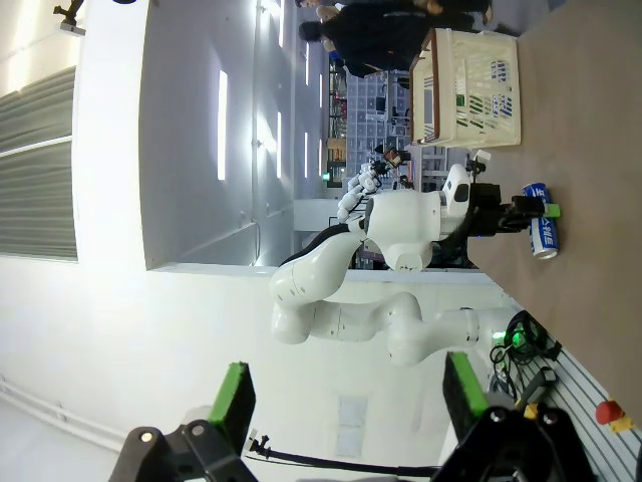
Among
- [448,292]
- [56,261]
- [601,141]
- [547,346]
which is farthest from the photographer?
[56,261]

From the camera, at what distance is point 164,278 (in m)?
1.719

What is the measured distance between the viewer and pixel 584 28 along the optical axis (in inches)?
14.18

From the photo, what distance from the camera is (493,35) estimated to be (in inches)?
22.82

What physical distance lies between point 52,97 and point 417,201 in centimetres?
252.4

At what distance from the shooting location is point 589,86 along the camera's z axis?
1.289 feet

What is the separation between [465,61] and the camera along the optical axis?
60.4 cm

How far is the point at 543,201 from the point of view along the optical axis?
20.44 inches

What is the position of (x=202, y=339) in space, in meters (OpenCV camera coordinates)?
(-0.535, 0.430, 1.698)

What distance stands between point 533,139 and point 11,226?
3.048m

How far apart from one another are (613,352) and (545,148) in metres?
0.392

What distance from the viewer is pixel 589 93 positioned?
15.67 inches

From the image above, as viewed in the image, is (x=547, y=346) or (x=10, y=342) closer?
(x=547, y=346)

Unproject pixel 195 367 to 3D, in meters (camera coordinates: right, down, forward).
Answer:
(-0.592, 0.585, 1.732)

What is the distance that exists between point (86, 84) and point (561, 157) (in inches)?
91.90

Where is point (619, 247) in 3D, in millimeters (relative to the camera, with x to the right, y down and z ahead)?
(405, -6, 357)

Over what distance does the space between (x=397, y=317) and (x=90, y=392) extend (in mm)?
2128

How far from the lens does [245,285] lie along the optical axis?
1.600 meters

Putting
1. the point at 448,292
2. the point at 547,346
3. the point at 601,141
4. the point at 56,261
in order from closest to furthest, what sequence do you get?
the point at 601,141
the point at 547,346
the point at 448,292
the point at 56,261

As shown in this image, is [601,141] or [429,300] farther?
[429,300]

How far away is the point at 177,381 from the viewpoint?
1777 mm

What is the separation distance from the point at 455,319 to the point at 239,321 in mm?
1036
